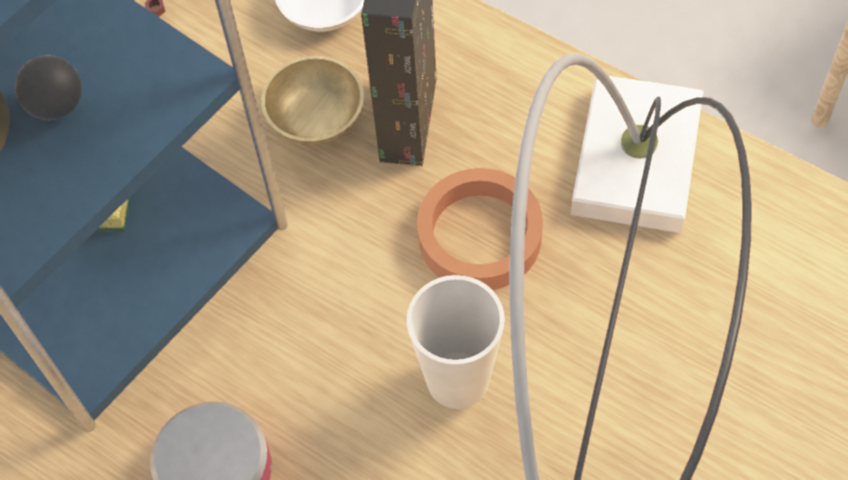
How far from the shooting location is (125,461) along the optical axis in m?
1.03

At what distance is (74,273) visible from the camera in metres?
1.09

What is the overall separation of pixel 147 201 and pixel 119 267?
0.06 meters

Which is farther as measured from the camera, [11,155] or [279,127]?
[279,127]

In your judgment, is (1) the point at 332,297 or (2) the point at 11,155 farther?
(1) the point at 332,297

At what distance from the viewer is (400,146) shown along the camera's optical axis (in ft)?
3.67

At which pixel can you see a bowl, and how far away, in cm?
(312,99), 117.5 cm

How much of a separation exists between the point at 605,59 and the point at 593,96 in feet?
3.98

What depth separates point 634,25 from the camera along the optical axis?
7.736 ft

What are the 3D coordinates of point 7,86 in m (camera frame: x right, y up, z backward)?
(-0.284, 0.105, -0.937)

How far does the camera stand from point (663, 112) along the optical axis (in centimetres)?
112.8

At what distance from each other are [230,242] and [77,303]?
128 millimetres

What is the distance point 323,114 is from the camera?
1.17 metres

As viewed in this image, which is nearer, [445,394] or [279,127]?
[445,394]

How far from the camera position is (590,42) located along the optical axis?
2.34 m

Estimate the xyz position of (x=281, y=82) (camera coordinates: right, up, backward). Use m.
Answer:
(-0.121, 0.134, -1.167)

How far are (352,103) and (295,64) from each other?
0.194ft

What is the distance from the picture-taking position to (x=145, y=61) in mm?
943
